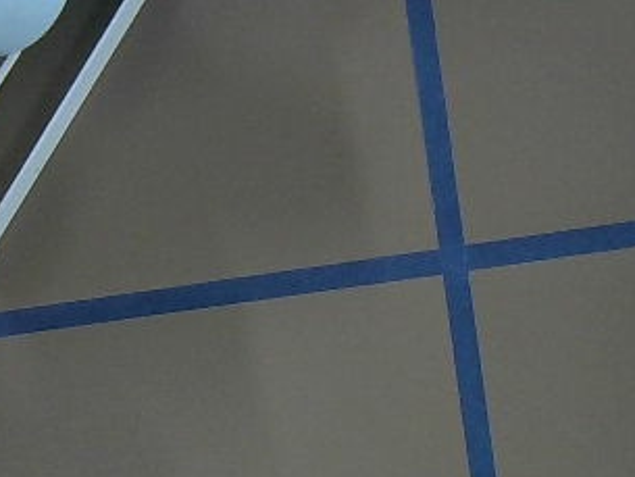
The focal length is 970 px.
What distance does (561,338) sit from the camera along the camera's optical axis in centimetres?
36.4

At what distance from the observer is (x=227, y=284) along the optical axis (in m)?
0.379

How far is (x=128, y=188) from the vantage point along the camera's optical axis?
385mm

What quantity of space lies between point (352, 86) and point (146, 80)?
0.080m

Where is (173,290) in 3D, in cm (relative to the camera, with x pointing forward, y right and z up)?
(38.1, -5.6, -2.1)

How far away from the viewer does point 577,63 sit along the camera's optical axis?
370 millimetres

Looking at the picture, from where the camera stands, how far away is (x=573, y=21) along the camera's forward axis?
371mm

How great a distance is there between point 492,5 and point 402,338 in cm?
13.0

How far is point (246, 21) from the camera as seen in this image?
38.4 centimetres

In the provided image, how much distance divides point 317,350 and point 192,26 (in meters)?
0.135

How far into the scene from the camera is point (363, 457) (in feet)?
1.213

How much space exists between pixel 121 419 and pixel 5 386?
1.94 inches

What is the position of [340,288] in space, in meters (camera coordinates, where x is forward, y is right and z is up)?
(0.374, 0.009, -0.019)

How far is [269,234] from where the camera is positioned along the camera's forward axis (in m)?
0.379

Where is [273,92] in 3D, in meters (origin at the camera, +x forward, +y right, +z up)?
(0.381, -0.017, 0.056)

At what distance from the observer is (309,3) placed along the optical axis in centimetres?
38.2

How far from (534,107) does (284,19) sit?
0.101 metres

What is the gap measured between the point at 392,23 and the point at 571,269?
0.116 meters
